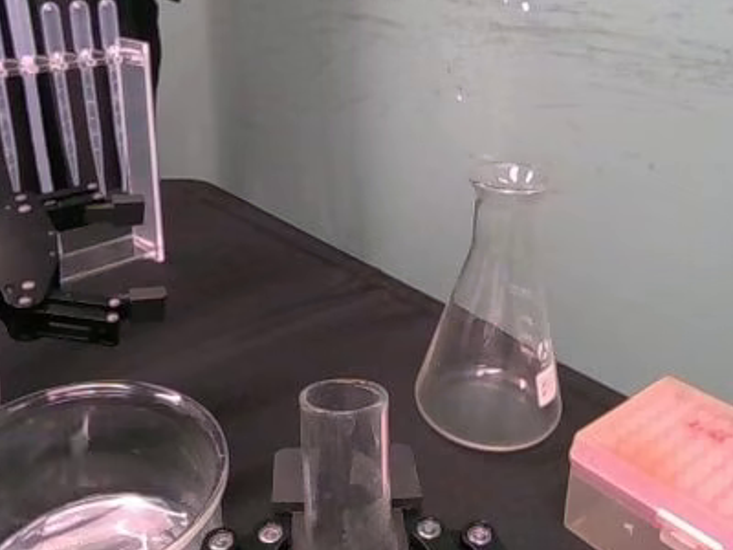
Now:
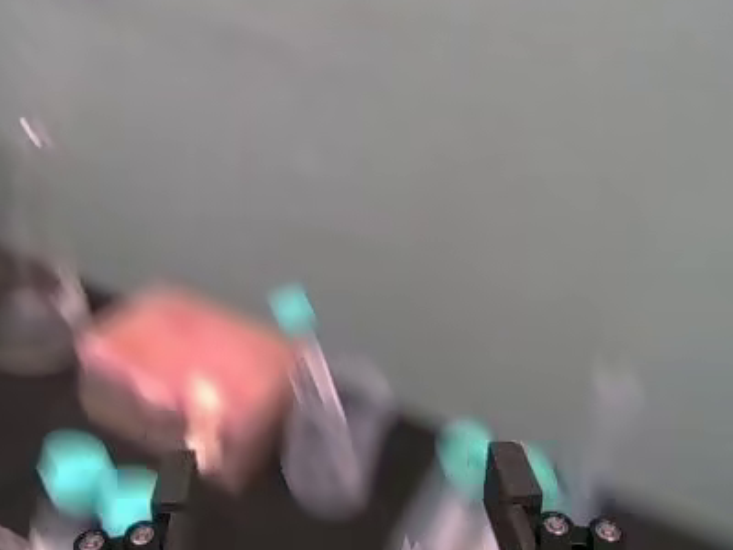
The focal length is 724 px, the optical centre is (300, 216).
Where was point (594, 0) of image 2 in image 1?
out of view
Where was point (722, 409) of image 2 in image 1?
out of view
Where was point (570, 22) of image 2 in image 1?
out of view
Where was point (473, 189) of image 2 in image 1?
out of view
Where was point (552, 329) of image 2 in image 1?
out of view
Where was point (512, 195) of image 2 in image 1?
out of view
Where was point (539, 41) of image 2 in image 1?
out of view
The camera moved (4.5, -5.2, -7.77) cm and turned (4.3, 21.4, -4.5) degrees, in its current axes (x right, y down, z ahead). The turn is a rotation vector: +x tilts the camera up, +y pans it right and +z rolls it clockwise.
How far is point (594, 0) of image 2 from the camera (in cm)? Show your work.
Same point in image 1: out of view, so can't triangulate
Depth by eye ~ 47.7 cm
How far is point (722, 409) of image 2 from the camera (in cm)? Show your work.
Same point in image 1: out of view, so can't triangulate
Depth by eye ~ 52.9 cm
